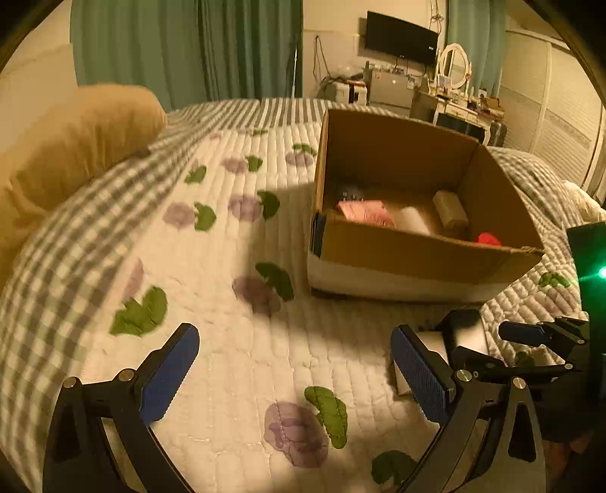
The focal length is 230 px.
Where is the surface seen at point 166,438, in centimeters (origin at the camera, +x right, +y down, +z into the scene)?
(-6.1, 8.6, 7.4)

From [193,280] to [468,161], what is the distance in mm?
366

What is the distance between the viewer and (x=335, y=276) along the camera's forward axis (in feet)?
0.589

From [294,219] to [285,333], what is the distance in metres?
0.142

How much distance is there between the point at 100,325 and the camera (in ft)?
0.312

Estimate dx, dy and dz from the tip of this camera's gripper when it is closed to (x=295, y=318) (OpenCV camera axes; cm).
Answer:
(0.1, 1.5, 6.1)

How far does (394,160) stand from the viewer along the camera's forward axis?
0.273m

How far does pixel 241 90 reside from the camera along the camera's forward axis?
71.28 inches

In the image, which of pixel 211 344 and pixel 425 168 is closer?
pixel 211 344

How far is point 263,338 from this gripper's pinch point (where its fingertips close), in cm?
4.9

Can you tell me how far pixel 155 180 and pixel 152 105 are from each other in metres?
0.091

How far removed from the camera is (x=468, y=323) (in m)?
0.168

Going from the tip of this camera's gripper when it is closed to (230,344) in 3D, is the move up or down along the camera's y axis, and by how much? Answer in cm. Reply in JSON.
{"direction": "down", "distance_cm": 2.3}

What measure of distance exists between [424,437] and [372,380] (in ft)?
0.234

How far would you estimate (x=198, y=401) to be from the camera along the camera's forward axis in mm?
102

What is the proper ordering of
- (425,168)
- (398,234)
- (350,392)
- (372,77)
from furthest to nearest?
(372,77) → (425,168) → (350,392) → (398,234)

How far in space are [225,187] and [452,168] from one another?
31.8 cm

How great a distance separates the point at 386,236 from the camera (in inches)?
5.26

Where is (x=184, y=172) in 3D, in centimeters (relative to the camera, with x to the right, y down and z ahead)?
(-14.8, -11.8, 27.6)

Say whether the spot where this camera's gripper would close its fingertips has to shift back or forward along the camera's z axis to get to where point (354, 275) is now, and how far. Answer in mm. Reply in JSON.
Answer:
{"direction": "forward", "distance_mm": 43}

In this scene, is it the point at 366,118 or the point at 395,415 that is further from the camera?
the point at 366,118

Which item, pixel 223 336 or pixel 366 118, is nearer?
pixel 223 336

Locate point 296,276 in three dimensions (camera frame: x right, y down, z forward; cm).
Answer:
(0.2, 1.6, 22.7)

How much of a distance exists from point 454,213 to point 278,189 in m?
0.241

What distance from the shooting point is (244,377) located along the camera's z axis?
134 millimetres

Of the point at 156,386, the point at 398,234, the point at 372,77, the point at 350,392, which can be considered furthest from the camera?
the point at 372,77

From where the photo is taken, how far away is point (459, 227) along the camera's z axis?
0.257 m
